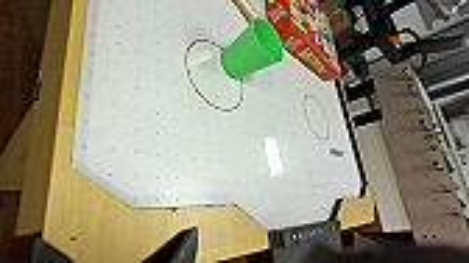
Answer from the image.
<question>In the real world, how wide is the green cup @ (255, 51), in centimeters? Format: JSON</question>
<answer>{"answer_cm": 6.1}</answer>
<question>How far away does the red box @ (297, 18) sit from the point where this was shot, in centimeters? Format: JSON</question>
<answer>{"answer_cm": 61.7}</answer>
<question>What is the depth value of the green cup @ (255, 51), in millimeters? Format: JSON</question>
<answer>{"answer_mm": 385}</answer>
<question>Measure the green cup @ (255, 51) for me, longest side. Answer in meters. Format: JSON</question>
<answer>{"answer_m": 0.106}</answer>
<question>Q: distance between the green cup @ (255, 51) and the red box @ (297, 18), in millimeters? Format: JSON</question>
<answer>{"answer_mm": 304}</answer>
